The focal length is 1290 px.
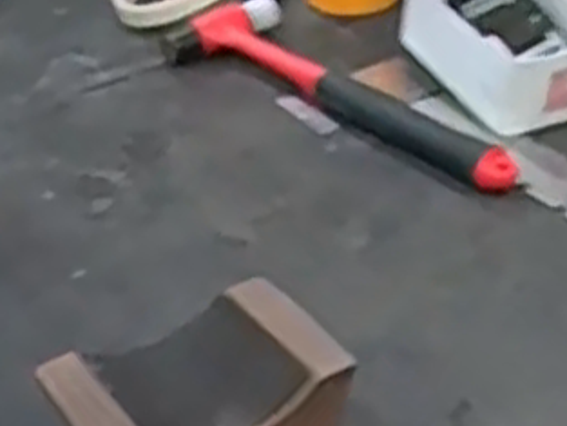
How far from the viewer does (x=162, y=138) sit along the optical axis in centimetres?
68.5

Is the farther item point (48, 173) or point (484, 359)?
point (48, 173)

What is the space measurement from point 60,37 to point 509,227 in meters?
0.340

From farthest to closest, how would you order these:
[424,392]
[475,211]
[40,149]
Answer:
[40,149] → [475,211] → [424,392]

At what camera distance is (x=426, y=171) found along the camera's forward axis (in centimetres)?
65.5

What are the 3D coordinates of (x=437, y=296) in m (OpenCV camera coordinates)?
(0.067, 0.036, 0.566)

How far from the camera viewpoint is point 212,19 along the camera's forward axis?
2.554 ft

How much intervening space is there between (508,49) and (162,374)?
295 millimetres

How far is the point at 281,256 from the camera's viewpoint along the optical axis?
586mm

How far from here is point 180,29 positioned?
2.551 feet

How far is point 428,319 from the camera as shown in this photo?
0.549 meters

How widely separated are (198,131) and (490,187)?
0.166m

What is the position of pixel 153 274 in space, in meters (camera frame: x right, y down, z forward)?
(-0.059, 0.028, 0.577)

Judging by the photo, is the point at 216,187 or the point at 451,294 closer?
the point at 451,294

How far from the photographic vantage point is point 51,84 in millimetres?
749

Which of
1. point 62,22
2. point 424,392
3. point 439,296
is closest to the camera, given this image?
point 424,392

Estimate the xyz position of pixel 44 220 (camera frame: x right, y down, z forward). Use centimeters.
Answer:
(-11.7, 0.4, 62.7)

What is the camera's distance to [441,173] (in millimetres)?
650

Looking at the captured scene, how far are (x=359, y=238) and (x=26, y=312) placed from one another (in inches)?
6.15

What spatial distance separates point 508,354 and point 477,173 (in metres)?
0.114

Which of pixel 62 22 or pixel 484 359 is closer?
pixel 484 359

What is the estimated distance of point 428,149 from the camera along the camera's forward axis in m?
0.654

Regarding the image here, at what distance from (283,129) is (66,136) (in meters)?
0.118
